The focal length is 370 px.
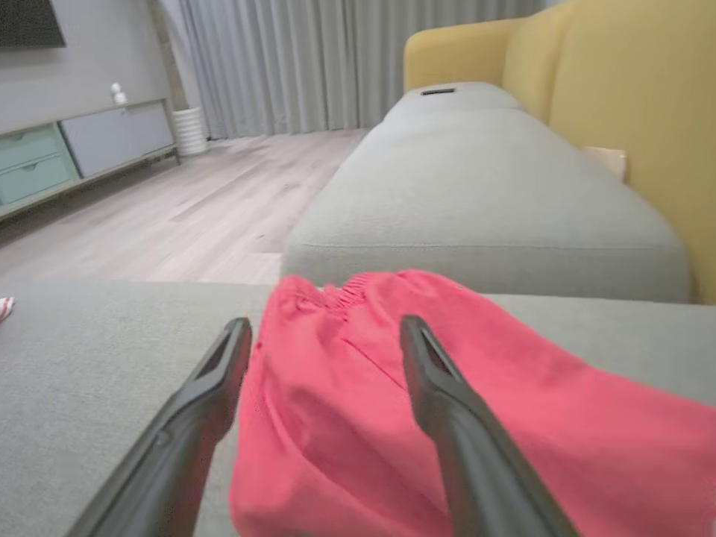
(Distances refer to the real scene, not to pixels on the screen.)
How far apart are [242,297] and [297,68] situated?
3.698 meters

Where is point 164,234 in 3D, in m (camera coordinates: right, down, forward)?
(-0.863, -0.154, 1.574)

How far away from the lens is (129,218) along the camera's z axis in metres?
1.832

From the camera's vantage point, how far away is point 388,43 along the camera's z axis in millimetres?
3318

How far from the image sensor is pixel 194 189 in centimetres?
220.5

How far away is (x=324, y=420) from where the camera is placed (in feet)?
0.470

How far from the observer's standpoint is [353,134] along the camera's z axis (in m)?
3.346

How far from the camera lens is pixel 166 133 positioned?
277.8cm

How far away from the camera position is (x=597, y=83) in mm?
947

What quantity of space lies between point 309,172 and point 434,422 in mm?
2330

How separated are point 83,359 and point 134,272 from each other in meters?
1.156

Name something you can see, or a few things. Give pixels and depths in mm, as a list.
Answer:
- low cabinet [14,165]: 1683 mm
- wooden floor [200,201]: 1963 mm
- grey sofa seat [483,187]: 610 mm

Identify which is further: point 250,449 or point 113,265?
point 113,265

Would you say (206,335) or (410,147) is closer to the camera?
(206,335)

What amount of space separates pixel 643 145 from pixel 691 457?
72.7 cm

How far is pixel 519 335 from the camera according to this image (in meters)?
0.207

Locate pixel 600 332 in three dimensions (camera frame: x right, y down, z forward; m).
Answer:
(0.174, 0.047, 0.277)

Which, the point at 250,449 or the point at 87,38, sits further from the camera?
the point at 87,38
